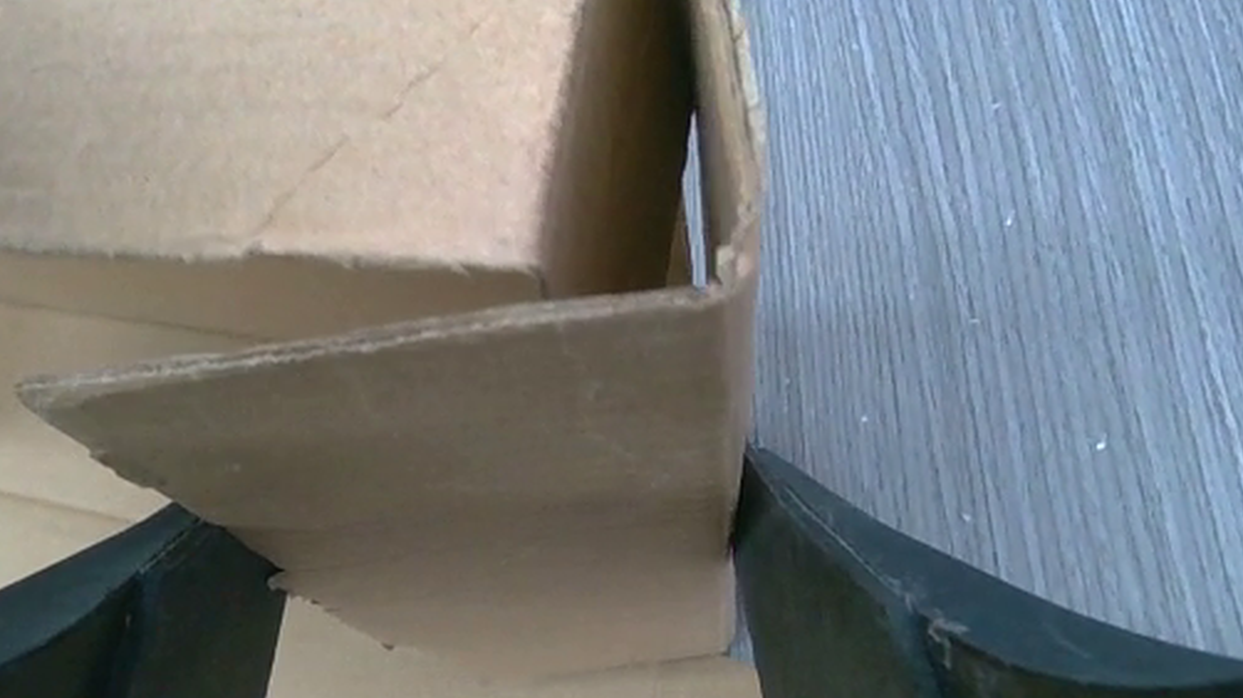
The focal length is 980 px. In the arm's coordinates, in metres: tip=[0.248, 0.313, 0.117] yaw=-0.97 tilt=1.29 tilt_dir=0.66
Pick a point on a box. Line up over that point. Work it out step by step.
Box: pixel (271, 97)
Spot straight below the gripper: (504, 461)
Gap right in the picture ≈ -0.007 m
Gap up in the picture ≈ 0.015 m
Picture right, in the arm's axes = (cos(yaw), sin(yaw)) = (cos(-0.97), sin(-0.97)) = (0.565, -0.825)
Picture up, in the arm's axes = (-sin(yaw), cos(yaw)) = (0.825, 0.565)
Move = gap right * picture right + gap up * picture up = -0.007 * (0.565, -0.825) + 0.015 * (0.825, 0.565) = (0.008, 0.014) m
Target = tip + move = (0.248, 0.313) + (0.008, 0.014) = (0.256, 0.327) m
Distance to move = sqrt(0.008^2 + 0.014^2) = 0.016 m
Lined up already (within 0.02 m)? 0.016 < 0.02, so yes
